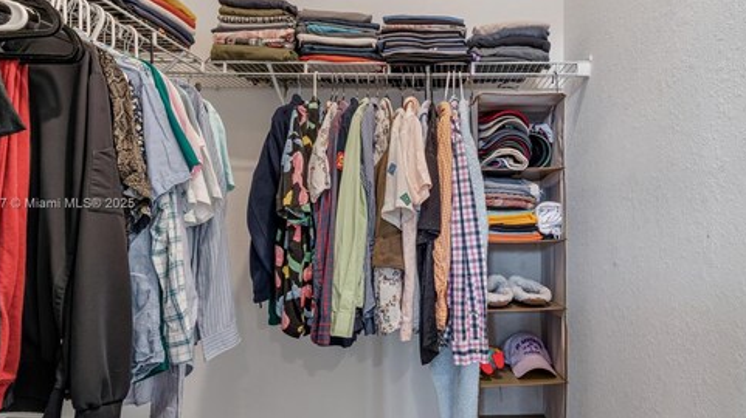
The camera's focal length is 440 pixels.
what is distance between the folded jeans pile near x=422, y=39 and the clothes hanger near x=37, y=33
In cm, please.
~87 centimetres
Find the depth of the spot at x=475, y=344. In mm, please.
~1181 millimetres
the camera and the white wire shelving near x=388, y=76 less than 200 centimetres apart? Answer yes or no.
yes
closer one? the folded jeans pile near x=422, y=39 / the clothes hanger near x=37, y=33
the clothes hanger
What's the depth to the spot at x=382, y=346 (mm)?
~1549 millimetres
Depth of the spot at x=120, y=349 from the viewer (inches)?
~31 inches
